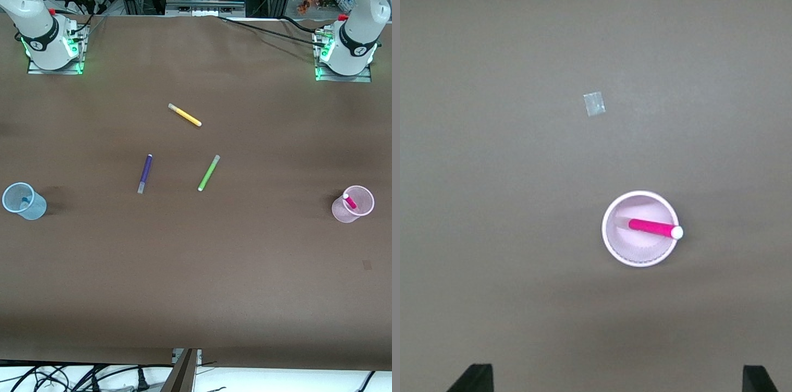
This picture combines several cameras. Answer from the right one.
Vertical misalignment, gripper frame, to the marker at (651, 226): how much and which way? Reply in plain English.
Roughly 1.3 centimeters up.

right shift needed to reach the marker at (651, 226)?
yes

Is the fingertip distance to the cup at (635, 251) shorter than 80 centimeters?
yes

